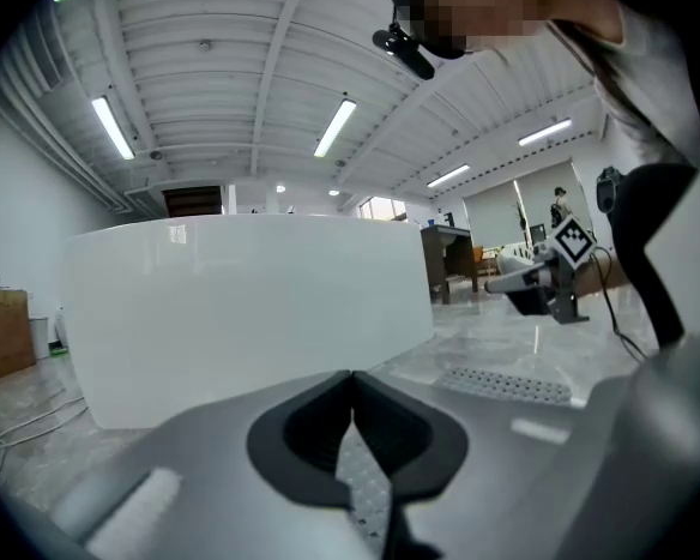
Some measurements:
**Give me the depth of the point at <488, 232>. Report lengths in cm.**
It's 403.9 centimetres away.

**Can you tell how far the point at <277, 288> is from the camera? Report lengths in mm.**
That's 479 millimetres.

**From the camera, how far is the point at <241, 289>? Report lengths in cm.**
About 43.2 centimetres.

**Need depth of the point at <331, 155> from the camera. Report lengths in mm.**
3088 millimetres or so.

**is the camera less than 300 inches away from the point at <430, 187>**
yep

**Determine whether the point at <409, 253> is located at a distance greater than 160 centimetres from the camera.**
nope

